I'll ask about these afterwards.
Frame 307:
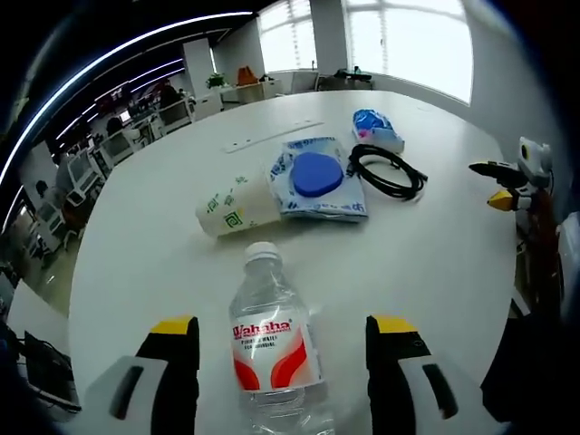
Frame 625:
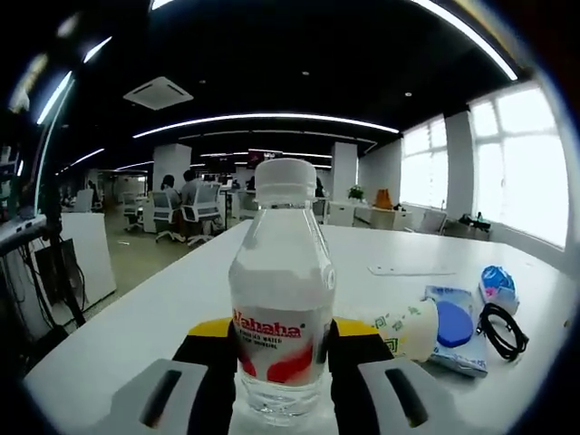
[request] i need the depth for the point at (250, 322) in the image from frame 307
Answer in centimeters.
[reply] Estimated at 10.4 centimeters.
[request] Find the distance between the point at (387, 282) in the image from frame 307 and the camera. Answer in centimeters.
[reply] That's 16.7 centimeters.
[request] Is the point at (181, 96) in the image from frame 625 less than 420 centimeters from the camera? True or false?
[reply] True.
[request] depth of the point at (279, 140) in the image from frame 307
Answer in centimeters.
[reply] 42.3 centimeters.
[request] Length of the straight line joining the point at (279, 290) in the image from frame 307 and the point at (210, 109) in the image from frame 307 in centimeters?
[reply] I get 334.0 centimeters.
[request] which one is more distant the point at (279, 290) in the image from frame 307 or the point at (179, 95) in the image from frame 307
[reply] My answer is the point at (179, 95) in the image from frame 307.
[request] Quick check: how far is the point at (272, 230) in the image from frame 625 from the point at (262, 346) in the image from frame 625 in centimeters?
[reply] roughly 5.7 centimeters
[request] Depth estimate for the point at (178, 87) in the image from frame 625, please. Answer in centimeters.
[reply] Looks like 222.0 centimeters.
